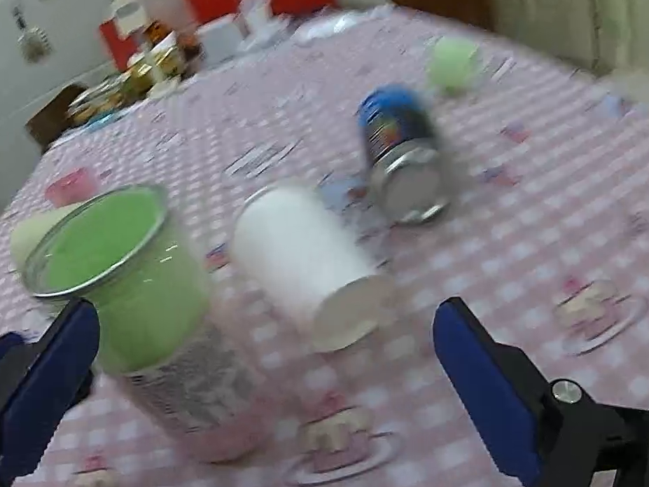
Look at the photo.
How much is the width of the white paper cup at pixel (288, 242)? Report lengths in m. 0.058 meters or so.
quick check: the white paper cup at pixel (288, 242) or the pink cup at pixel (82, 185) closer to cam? Pretty sure it's the white paper cup.
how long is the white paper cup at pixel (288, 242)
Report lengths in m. I'd say 0.106 meters.
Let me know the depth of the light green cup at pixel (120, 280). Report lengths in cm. Maybe 13.2 centimeters.
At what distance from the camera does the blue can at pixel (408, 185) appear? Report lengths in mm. Around 271 millimeters.
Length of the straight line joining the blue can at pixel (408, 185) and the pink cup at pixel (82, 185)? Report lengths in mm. They're about 335 millimeters apart.
